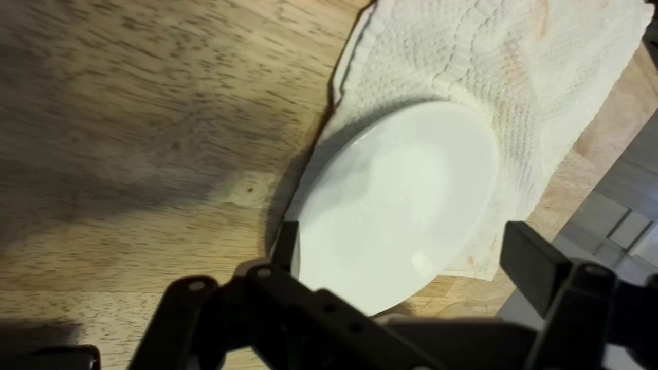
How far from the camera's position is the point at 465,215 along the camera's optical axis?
0.952 ft

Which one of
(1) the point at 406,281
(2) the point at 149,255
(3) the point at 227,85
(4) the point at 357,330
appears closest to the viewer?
(4) the point at 357,330

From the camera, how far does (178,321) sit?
9.3cm

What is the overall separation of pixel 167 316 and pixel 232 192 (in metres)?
0.112

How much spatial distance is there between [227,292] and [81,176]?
0.096m

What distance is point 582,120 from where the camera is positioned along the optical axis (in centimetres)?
33.1

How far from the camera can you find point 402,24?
0.637 feet

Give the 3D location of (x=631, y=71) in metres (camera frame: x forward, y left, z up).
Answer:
(0.338, -0.268, 0.104)

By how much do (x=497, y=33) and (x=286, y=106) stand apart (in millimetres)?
137

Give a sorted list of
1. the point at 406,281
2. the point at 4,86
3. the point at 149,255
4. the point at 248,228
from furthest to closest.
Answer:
the point at 406,281
the point at 248,228
the point at 149,255
the point at 4,86

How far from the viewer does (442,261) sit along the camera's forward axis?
306 mm

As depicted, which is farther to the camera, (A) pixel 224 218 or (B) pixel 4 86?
(A) pixel 224 218

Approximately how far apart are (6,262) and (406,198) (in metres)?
0.222

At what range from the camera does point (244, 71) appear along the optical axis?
172mm

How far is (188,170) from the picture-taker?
184 millimetres

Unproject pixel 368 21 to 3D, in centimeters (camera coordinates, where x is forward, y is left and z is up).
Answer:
(18.6, -1.8, 8.2)

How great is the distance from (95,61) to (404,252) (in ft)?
0.754

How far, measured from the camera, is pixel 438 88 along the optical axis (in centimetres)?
22.8

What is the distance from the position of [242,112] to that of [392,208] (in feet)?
0.437

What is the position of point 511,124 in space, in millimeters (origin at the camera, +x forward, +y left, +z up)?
(273, -130, 46)

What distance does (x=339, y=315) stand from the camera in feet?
0.293

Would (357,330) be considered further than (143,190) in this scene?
No

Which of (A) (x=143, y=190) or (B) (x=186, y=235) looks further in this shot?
(B) (x=186, y=235)
